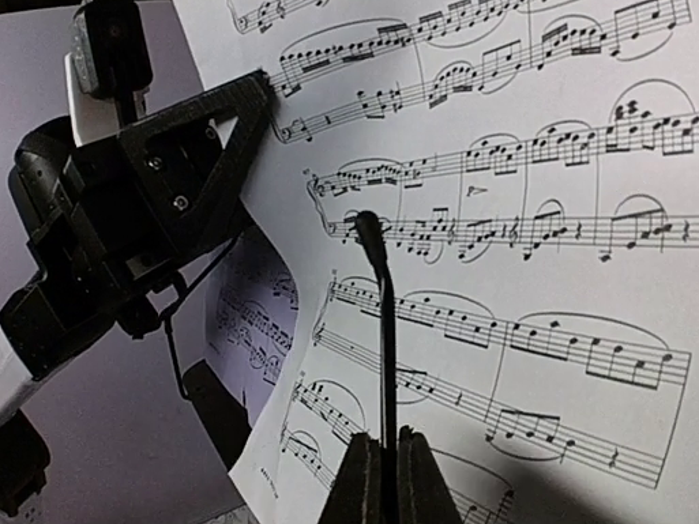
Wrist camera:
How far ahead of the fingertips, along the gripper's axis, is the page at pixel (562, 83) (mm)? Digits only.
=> 38
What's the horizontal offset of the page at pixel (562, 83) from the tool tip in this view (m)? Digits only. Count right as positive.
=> +0.039
